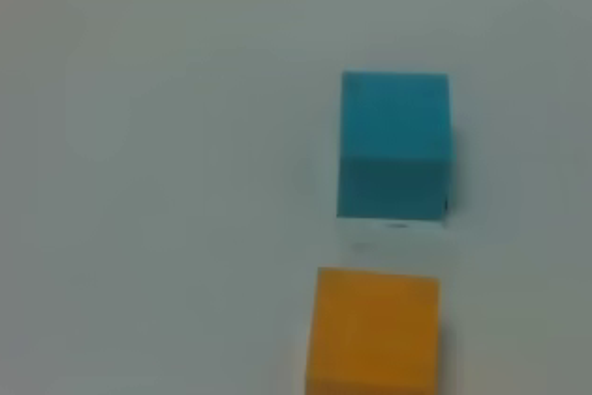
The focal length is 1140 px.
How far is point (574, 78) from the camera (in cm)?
48.1
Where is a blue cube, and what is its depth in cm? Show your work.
Location: (395, 136)
Edge pixels: (393, 219), (399, 74)
Apparent size = √((399 - 393)² + (219 - 74)²) = 145 px
Actual size ≈ 5.4 cm
Distance from the camera = focal length · actual size / apparent size = 1140 · 5.4 / 145 = 42.5 cm
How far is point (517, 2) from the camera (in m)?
0.507
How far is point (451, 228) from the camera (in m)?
0.432
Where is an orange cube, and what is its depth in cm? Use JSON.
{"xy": [376, 339], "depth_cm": 36.2}
